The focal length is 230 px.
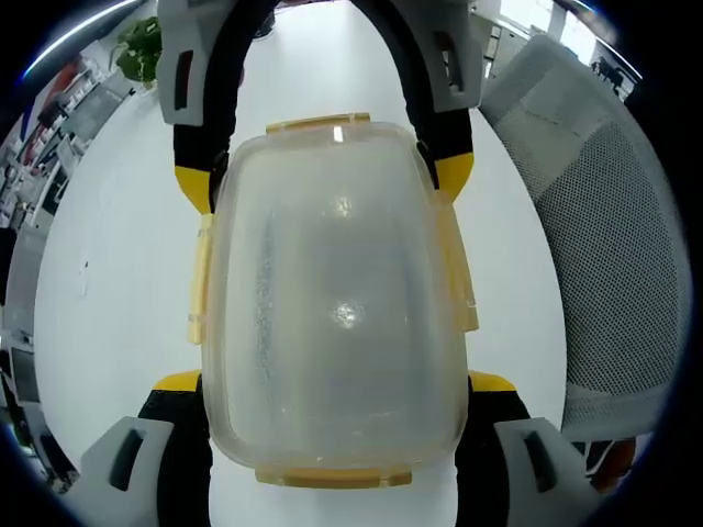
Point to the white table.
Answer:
(111,286)

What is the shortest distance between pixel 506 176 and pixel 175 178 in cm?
37.0

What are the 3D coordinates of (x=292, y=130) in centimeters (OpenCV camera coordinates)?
(-3.5, -9.3, 13.7)

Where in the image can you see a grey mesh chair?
(593, 240)

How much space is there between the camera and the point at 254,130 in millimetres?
220

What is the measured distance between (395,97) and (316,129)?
166mm

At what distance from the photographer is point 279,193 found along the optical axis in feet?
0.45

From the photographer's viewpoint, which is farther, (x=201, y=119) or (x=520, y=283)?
(x=520, y=283)

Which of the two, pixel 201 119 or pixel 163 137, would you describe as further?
pixel 163 137

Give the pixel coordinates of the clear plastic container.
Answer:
(335, 295)

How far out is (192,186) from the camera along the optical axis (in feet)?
0.35

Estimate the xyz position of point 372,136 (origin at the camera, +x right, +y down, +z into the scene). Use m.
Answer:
(0.020, -0.088, 0.141)

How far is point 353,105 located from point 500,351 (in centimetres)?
28.2

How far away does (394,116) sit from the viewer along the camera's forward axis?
21.2cm

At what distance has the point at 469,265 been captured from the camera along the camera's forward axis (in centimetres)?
15.7

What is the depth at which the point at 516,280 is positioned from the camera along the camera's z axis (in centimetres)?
14.9

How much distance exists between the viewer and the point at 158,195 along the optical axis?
206 mm

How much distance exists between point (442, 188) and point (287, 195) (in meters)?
0.09

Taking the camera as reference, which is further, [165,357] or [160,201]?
[160,201]

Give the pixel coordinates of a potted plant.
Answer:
(141,49)

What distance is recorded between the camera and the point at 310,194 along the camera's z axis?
137 millimetres
